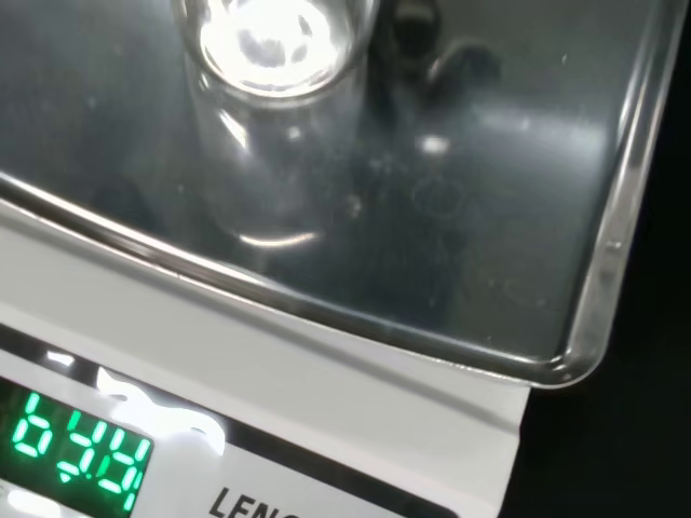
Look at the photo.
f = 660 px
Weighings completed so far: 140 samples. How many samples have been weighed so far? So far, 140 samples have been weighed.
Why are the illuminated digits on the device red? The digits are green, not red.
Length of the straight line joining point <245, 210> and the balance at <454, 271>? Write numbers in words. Fifty-two millimetres.
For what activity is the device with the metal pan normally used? Weighing
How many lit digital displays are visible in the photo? One display
